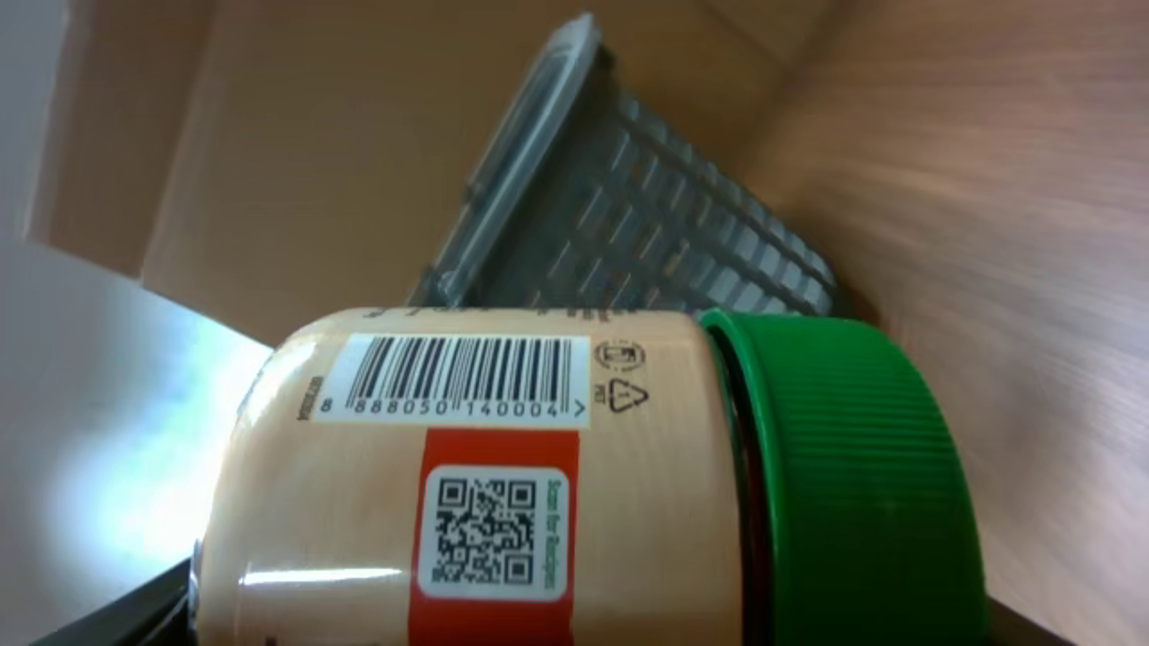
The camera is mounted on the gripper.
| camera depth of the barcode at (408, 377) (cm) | 7.2 |
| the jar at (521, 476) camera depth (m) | 0.064 |
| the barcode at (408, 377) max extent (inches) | 1.3 |
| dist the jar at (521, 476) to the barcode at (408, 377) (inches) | 0.8 |
